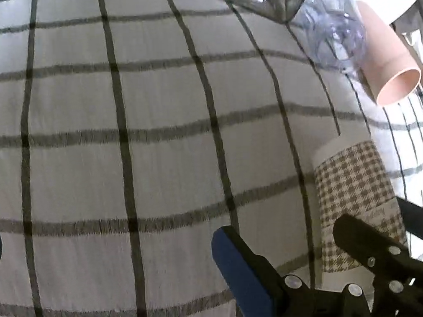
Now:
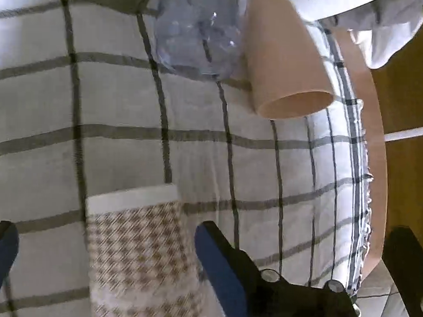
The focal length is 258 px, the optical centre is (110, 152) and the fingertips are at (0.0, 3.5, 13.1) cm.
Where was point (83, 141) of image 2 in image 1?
[287, 117]
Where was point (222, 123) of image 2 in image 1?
[359, 108]
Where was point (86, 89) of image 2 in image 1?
[279, 76]
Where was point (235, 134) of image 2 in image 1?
[367, 116]
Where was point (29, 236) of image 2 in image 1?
[258, 203]
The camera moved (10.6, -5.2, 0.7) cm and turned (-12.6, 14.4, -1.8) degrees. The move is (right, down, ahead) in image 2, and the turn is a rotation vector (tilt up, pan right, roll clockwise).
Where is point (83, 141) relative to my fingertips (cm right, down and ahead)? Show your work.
Same point in image 1: (287, 117)
Lens distortion: too large to triangulate
Depth ≈ 16.5 cm
Right of the camera = (x - centre x) * depth / focal length = (83 - 110) * 16.5 / 258 = -1.7 cm
Down from the camera = (y - centre y) * depth / focal length = (141 - 152) * 16.5 / 258 = -0.7 cm
Offset = (right, down, depth) - fingertips = (-1.7, -0.7, 16.5) - (0.0, 3.5, 13.1) = (-1.7, -4.2, 3.4) cm
Between the fingers? no
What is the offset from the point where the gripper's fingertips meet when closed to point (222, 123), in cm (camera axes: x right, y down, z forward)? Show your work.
Same point in image 1: (359, 108)
Lens distortion: too large to triangulate
Depth ≈ 18.9 cm
Right of the camera ≈ 8.8 cm
Down from the camera ≈ -2.3 cm
Offset = (right, down, depth) - fingertips = (8.8, -2.3, 18.9) - (0.0, 3.5, 13.1) = (8.8, -5.8, 5.8) cm
Between the fingers? no
